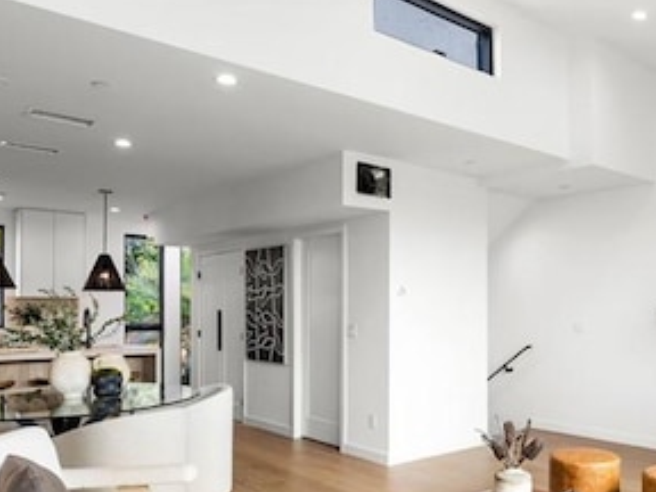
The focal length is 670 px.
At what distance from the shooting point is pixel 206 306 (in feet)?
27.8

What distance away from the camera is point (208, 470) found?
4476 mm

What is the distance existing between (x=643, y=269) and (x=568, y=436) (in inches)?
72.8

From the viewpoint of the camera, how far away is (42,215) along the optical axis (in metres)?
9.28

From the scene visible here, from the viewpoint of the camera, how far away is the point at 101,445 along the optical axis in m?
3.96

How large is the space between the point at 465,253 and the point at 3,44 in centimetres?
396

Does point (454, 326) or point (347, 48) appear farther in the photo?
point (454, 326)

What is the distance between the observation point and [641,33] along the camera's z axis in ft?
16.0

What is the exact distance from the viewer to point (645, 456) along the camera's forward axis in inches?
215

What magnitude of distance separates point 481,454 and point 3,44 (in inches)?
179

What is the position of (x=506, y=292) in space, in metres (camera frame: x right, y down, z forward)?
(2.05, 0.54, 7.32)

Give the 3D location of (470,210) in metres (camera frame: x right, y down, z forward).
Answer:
(1.38, -0.32, 6.24)

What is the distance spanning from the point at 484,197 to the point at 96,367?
3.74 meters

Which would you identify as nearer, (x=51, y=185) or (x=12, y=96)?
(x=12, y=96)

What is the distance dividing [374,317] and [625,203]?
2.71 meters

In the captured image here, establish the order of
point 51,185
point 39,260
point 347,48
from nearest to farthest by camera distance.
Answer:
1. point 347,48
2. point 51,185
3. point 39,260

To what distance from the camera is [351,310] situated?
6.04 meters

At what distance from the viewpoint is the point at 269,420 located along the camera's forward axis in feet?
23.3

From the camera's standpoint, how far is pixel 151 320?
34.6ft

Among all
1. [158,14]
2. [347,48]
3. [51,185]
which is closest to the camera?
[158,14]

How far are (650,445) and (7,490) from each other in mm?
5364

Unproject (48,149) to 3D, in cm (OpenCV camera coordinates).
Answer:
(-213, -71, 578)

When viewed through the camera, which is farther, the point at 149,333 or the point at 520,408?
the point at 149,333
